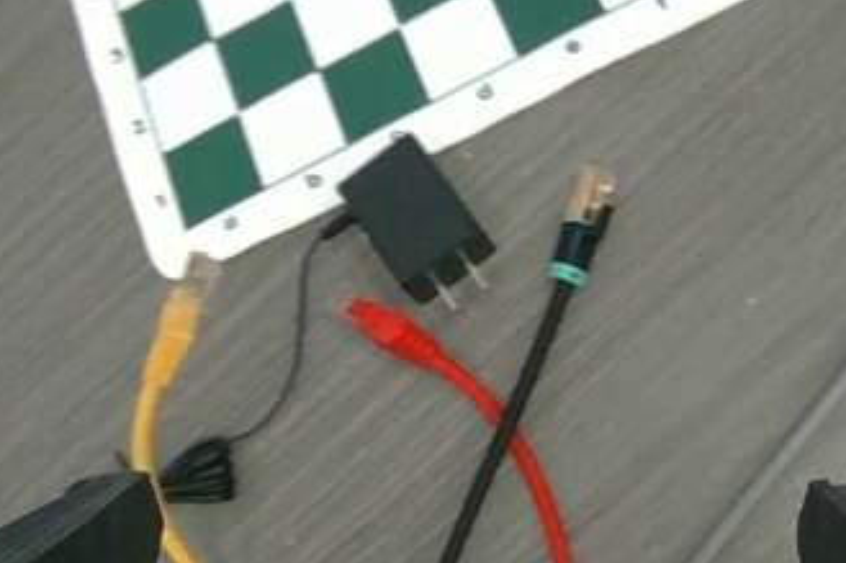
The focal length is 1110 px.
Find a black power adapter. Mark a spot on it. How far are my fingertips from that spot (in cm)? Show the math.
Where the fingertips would meet: pixel (472, 500), depth ≈ 14.9 cm
Black power adapter: pixel (417, 217), depth ≈ 39.1 cm
Ahead = object depth − fingertip depth = 39.1 − 14.9 = 24.2 cm
Right of the fingertips ≈ -2.4 cm
Down from the fingertips ≈ -6.9 cm
Straight-line distance = √(ahead² + right² + down²) = √(24.2² + (-2.4)² + (-6.9)²) = 25.3 cm
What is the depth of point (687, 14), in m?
0.41
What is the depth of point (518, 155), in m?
0.41
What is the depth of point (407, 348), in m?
0.39
